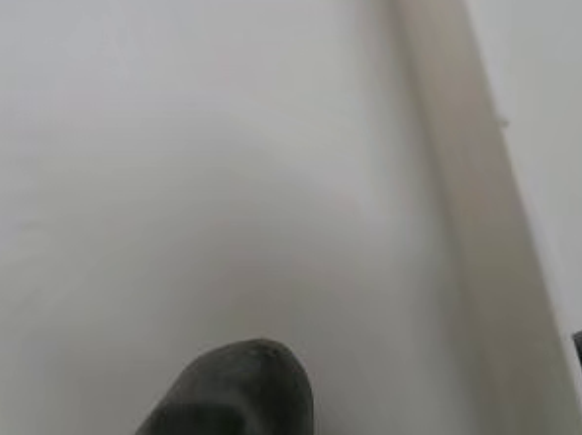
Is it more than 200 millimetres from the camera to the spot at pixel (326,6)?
no
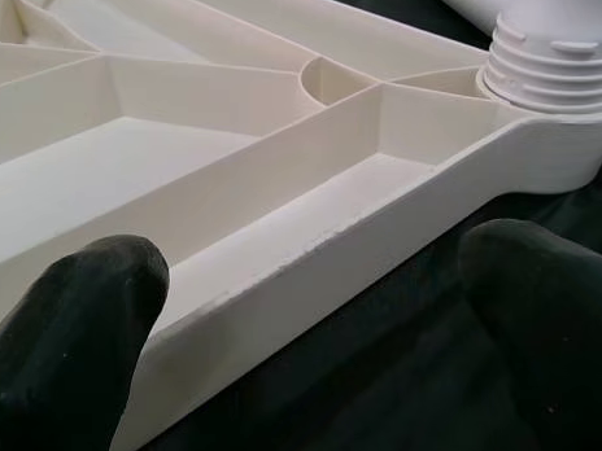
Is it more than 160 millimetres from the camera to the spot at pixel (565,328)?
no
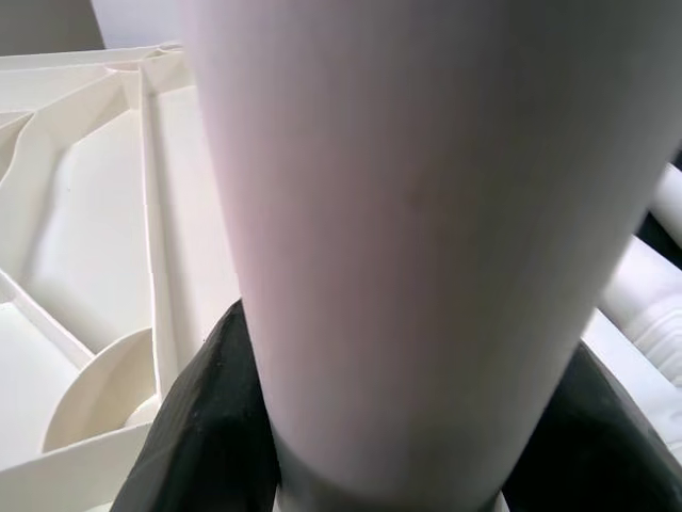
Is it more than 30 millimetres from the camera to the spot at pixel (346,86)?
yes
